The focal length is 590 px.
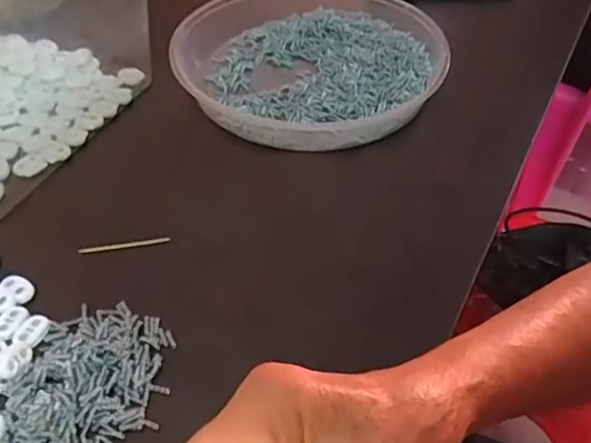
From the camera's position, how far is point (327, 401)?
202 millimetres

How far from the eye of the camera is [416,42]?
54.4 centimetres

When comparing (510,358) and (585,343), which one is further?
(585,343)

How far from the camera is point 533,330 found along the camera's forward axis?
27.0cm

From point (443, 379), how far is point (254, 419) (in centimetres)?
7.8

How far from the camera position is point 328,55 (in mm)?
560

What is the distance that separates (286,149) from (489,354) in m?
0.267

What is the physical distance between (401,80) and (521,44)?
25.1 cm

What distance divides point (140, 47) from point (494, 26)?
1.270 feet

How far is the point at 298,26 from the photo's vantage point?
58.7 centimetres

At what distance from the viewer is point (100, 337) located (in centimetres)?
35.5

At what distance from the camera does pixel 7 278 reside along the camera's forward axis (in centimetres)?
38.7

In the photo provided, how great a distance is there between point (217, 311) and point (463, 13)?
458mm

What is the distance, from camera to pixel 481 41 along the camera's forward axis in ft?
2.204

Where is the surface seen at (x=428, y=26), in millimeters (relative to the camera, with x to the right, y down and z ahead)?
(124, -180, 545)

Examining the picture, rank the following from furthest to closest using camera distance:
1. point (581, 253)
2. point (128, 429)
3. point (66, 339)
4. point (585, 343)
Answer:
point (581, 253) > point (66, 339) > point (128, 429) > point (585, 343)

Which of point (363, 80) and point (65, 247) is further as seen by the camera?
point (363, 80)

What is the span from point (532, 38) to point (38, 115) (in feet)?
1.734

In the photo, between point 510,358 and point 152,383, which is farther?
point 152,383

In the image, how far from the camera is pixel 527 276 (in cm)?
70.6

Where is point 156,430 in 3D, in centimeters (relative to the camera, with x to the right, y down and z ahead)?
(-7.2, 11.0, 31.8)

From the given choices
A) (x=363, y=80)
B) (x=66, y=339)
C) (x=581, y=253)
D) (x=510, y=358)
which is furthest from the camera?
(x=581, y=253)

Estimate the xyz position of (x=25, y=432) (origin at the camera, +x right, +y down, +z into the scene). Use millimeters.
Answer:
(-136, 108, 315)
